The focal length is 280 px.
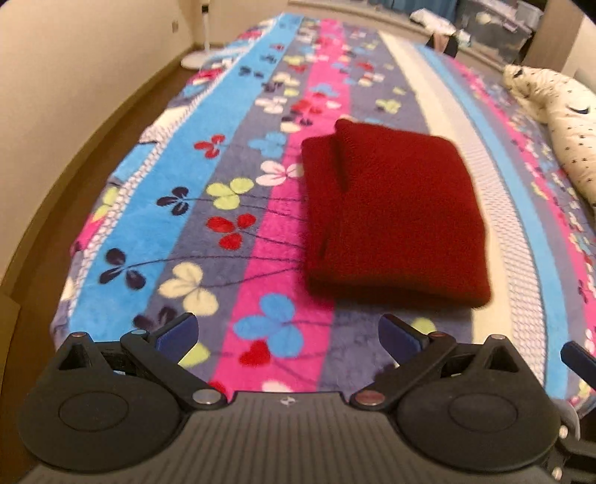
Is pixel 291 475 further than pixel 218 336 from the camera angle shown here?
No

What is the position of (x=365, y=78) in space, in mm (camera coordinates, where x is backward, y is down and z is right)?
(-687, -505, 223)

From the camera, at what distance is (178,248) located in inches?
13.12

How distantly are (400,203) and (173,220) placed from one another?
29.0cm

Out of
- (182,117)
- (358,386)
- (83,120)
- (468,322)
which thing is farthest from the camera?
(83,120)

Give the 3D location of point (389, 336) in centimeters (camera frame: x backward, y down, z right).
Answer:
(-12.6, 4.3, 4.9)

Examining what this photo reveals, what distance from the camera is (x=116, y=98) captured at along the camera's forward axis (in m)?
1.14

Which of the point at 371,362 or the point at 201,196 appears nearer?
the point at 371,362

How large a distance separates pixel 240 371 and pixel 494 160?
2.524 ft

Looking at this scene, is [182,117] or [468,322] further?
[182,117]

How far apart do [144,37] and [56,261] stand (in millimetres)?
1364

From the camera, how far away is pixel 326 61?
0.72 metres

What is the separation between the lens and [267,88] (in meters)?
0.58

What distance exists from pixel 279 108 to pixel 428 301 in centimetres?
46.5

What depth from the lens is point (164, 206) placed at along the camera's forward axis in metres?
0.37

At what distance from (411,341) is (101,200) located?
45.6cm

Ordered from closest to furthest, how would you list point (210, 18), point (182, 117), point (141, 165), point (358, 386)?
1. point (358, 386)
2. point (141, 165)
3. point (182, 117)
4. point (210, 18)

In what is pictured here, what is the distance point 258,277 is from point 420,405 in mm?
282

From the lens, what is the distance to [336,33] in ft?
3.13

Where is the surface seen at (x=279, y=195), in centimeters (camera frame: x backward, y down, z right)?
(-39.9, -7.8, -1.6)

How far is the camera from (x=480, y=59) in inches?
54.00

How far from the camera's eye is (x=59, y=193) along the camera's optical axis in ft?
3.03

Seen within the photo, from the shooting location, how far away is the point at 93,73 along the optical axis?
0.89m
